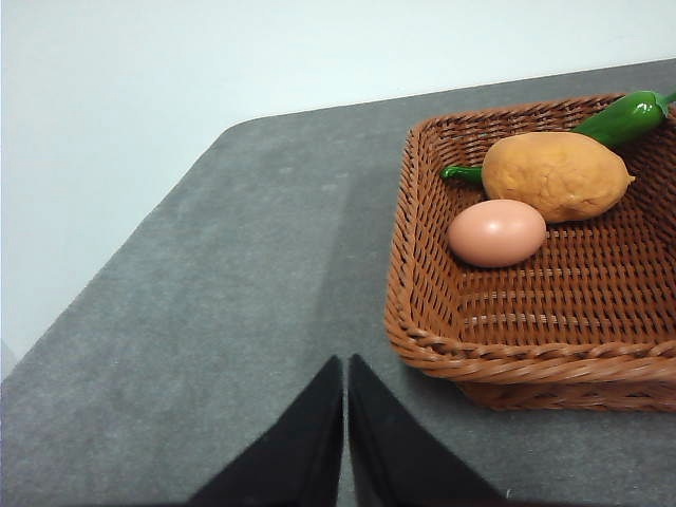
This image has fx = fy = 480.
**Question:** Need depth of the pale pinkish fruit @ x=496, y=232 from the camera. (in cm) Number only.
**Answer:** 29.2

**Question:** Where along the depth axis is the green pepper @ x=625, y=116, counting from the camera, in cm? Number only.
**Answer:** 34.3

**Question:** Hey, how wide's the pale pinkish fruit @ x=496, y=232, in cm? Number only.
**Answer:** 6.0

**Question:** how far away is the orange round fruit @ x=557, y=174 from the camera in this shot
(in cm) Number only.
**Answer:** 30.7

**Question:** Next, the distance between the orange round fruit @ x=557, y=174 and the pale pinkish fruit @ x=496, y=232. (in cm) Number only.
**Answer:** 5.9

